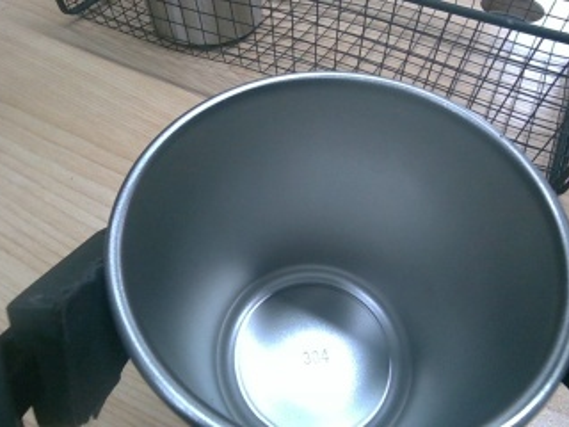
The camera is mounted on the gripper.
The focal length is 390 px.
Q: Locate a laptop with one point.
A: I can't see the laptop here.
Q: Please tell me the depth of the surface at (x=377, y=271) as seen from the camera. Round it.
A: Its depth is about 0.11 m.
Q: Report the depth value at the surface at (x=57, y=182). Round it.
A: About 0.21 m.
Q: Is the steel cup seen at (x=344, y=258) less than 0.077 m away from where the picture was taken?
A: no
